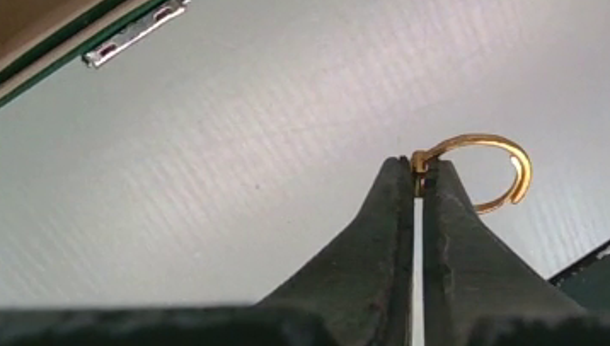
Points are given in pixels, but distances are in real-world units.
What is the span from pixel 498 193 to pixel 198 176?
0.481ft

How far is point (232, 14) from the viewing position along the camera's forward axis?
28.9 centimetres

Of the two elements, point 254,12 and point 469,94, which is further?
point 469,94

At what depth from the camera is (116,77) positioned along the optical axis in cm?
29.2

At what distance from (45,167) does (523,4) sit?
8.25 inches

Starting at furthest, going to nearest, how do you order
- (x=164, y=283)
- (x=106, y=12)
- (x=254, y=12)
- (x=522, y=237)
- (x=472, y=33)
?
(x=522, y=237) > (x=164, y=283) > (x=472, y=33) > (x=254, y=12) > (x=106, y=12)

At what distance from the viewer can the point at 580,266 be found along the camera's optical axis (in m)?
0.400

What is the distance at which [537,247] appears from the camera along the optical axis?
1.264 ft

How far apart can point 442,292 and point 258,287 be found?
0.278 metres

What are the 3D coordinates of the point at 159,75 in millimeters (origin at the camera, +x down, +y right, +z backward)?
(-38, -55, -295)

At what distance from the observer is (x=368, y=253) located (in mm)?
96

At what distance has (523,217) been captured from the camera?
37.3 centimetres

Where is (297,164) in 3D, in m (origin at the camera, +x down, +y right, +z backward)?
(-0.004, -0.002, -0.328)

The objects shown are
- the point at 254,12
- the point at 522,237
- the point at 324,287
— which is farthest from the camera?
the point at 522,237

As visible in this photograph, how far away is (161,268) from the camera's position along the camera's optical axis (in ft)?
1.108

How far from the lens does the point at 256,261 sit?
1.139 ft

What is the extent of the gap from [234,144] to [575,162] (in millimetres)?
175

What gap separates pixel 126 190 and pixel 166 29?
0.070m

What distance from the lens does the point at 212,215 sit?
0.330 meters

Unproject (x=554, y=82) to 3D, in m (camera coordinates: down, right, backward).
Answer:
(-0.043, 0.120, -0.338)

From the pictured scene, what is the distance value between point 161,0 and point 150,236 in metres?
0.128

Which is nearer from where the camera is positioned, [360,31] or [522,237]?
[360,31]
